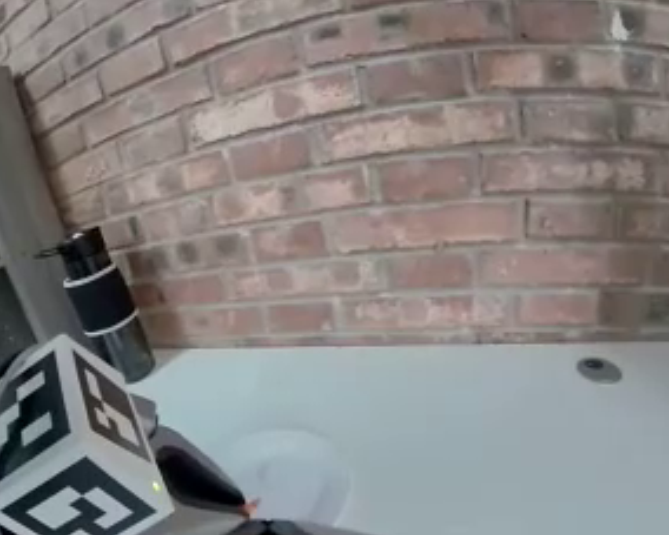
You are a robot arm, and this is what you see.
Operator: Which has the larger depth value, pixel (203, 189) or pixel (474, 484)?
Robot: Pixel (203, 189)
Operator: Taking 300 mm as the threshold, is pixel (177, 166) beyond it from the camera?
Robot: Yes
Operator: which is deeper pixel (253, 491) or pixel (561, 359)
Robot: Pixel (561, 359)
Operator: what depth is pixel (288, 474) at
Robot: Roughly 296 mm
